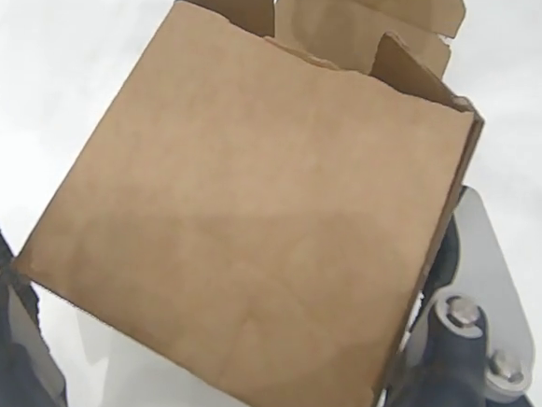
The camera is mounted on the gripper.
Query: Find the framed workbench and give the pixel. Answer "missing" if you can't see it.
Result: missing
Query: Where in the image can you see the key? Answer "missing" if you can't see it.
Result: missing
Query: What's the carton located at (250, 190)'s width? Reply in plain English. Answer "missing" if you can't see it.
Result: Side to side, the width of the carton located at (250, 190) is about 80mm.
